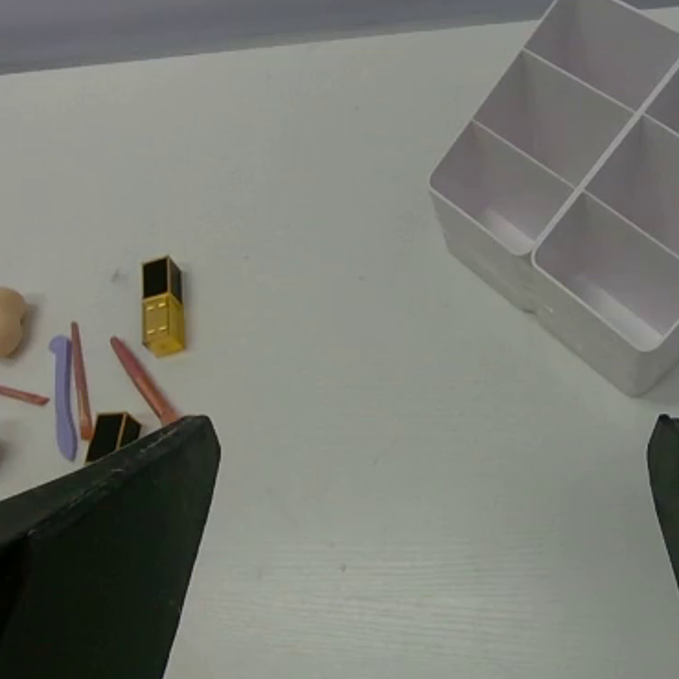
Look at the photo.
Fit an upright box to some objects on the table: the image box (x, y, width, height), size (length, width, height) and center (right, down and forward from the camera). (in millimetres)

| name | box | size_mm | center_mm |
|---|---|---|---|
| yellow and black box | [142, 256, 44, 101] | [72, 27, 22] | [-129, -23, 557] |

